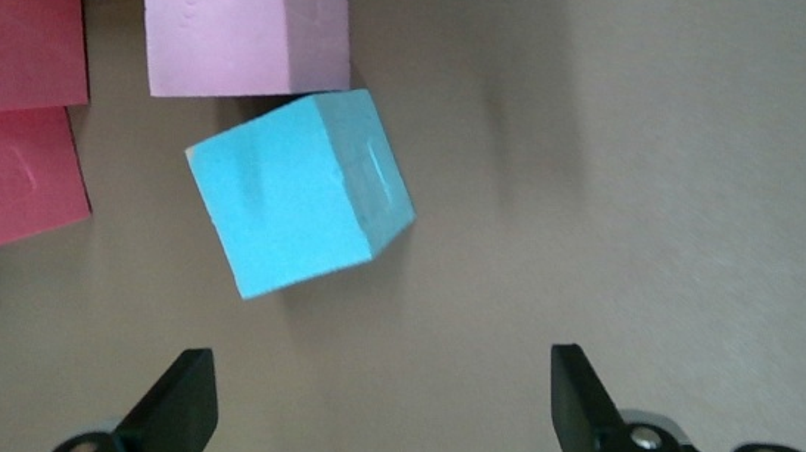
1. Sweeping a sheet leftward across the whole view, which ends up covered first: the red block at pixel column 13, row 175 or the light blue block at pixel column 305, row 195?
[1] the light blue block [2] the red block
[1] the light blue block
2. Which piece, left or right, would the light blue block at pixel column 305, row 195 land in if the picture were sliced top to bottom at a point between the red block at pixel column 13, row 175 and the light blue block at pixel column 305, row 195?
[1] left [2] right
[2] right
